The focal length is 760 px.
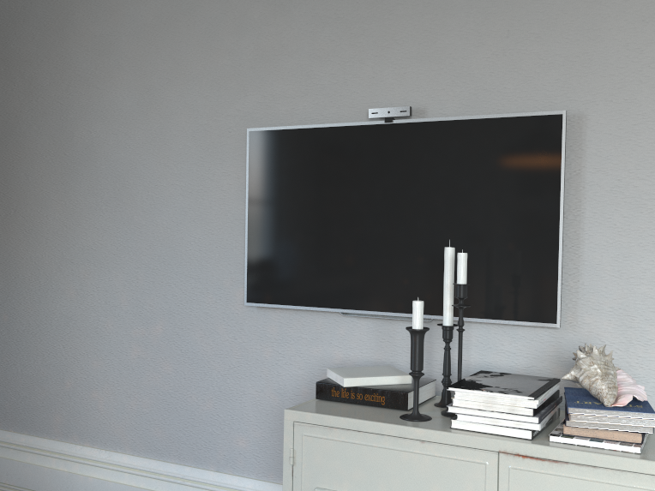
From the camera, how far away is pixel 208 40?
2.73 m

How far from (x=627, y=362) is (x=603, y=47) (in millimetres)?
873

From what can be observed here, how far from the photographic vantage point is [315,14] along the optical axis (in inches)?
99.4

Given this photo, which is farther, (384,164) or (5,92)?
(5,92)

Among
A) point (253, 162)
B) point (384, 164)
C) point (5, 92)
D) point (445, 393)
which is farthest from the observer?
point (5, 92)

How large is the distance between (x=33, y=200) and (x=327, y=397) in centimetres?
172

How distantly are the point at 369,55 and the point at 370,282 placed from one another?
0.72 metres

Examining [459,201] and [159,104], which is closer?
[459,201]

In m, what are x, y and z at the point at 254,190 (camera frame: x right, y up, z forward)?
(-0.25, 0.19, 2.60)

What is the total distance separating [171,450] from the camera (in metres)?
2.83

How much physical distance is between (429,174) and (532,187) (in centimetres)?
31

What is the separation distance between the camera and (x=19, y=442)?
3.17m

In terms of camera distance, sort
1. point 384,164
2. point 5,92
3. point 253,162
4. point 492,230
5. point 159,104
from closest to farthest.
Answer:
point 492,230
point 384,164
point 253,162
point 159,104
point 5,92

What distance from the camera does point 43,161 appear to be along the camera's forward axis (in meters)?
3.12

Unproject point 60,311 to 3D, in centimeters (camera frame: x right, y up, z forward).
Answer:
(-108, -27, 309)

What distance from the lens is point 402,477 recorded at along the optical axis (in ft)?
6.01

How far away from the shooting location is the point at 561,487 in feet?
5.43

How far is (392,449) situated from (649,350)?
0.78 meters

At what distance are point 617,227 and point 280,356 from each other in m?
1.17

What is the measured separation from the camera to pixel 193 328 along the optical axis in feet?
9.10

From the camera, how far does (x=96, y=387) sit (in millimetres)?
2999

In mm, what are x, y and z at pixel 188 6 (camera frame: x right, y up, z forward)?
(-504, 864, 2772)
